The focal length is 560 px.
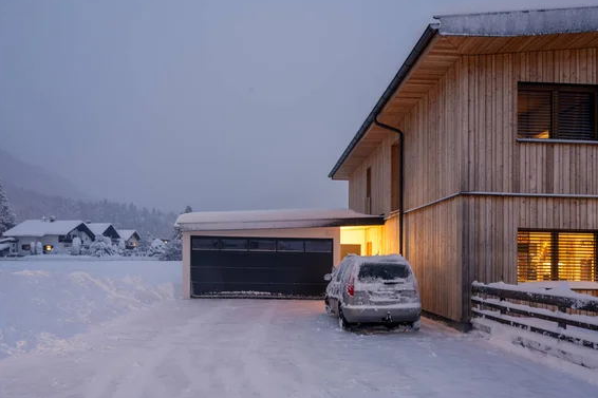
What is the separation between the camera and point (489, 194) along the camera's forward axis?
1117cm

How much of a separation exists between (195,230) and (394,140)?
7.48 meters

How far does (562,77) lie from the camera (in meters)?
11.6

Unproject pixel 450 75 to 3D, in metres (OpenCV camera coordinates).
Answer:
(3.22, -2.62, 11.89)

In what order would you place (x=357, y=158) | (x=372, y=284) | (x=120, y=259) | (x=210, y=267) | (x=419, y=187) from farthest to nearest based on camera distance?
(x=120, y=259)
(x=357, y=158)
(x=210, y=267)
(x=419, y=187)
(x=372, y=284)

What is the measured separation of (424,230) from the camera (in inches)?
544

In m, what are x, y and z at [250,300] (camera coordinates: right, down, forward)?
(-1.67, 3.52, 19.41)

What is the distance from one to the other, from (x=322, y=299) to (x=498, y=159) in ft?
33.2

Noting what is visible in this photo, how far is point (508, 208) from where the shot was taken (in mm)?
11267

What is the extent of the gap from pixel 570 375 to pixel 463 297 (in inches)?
147

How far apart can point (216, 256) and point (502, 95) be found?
37.9 feet

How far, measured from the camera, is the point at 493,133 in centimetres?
1131

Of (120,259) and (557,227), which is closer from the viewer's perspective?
(557,227)

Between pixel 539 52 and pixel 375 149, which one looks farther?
pixel 375 149

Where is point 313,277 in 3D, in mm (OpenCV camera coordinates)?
(503, 2761, 19774)

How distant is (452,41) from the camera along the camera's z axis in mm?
10490

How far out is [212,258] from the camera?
19.6 metres

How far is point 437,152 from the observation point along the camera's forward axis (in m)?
12.8

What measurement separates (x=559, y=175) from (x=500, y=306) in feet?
10.8

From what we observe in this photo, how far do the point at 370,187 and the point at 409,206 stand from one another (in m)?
7.02

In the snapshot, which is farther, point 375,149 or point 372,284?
point 375,149

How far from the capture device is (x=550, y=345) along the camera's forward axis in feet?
26.7

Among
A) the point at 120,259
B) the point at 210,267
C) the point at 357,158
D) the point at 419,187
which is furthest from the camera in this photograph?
the point at 120,259
